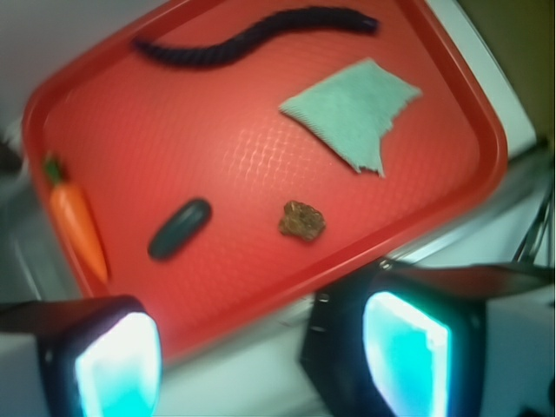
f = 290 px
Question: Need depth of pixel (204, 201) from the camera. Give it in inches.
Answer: 10 inches.

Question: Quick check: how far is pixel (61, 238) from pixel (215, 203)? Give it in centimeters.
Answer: 15 centimeters.

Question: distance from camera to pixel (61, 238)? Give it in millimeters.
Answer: 259 millimeters.

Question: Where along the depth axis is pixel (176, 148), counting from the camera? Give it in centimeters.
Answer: 27 centimeters.

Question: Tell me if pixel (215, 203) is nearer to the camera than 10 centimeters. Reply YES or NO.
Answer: NO.

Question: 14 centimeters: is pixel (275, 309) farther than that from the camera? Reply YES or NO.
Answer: YES.

